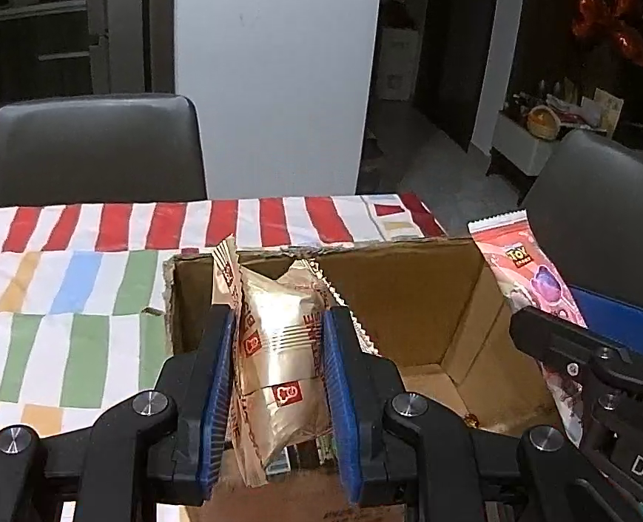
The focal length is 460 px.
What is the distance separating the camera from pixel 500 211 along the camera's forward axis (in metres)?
2.20

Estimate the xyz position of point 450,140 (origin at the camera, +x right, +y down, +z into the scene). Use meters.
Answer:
(0.895, -0.805, 2.958)

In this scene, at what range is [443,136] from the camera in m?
2.97

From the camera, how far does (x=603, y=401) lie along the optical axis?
0.359 feet

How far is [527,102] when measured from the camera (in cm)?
214.0

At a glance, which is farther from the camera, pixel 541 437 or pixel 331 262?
pixel 331 262

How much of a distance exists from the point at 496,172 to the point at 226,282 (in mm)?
2682

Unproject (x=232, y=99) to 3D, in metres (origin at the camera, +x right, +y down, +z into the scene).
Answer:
(-0.260, -0.476, 1.266)

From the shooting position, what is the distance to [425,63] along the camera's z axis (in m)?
3.24

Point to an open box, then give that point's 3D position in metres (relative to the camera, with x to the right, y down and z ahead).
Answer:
(433, 293), at (0.085, 0.026, 0.339)

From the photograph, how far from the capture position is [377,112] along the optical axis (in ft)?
10.62

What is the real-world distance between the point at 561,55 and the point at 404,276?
8.301ft

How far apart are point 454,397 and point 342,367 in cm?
32.1

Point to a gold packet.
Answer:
(281,353)

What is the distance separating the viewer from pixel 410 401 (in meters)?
0.08

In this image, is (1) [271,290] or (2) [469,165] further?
(2) [469,165]

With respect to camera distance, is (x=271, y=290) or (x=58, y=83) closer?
(x=271, y=290)

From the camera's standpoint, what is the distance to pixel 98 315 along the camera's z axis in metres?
0.42

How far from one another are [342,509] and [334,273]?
0.15 metres
